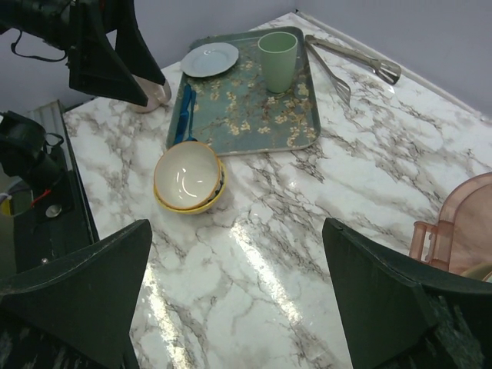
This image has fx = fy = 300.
TCP lateral offset to the white bowl at 187,174: 10.0 cm to the left
fingertip approach distance the white bowl at 187,174: 28.0 cm
